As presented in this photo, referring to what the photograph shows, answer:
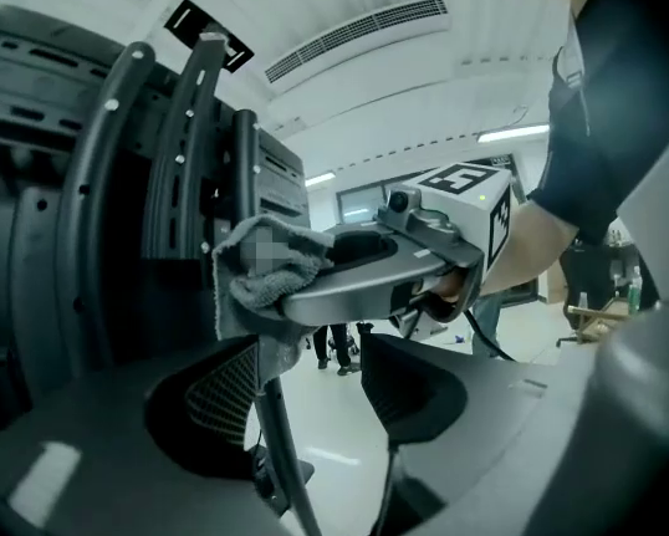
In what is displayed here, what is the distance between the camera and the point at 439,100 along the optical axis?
5.382 ft

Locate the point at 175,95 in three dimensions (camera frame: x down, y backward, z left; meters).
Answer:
(-0.262, -0.153, 0.237)

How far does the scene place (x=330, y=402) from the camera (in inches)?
61.00

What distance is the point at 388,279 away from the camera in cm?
11.5

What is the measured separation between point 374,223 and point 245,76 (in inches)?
79.12

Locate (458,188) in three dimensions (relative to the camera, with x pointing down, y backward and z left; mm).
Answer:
(-60, -130, -100)

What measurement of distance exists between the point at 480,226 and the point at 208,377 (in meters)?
0.17

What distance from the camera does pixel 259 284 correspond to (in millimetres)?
102

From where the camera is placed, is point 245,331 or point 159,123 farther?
point 159,123

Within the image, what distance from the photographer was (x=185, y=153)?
188 mm

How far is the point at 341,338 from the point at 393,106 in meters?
2.75

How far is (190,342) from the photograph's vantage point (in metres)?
0.24

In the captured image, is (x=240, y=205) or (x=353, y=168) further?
(x=353, y=168)

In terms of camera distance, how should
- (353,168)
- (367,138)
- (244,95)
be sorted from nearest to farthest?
(244,95) → (367,138) → (353,168)

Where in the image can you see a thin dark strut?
(282, 465)

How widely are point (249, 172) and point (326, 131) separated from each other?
2.50 m

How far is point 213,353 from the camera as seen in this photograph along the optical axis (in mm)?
48

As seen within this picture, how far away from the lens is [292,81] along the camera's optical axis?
1018mm
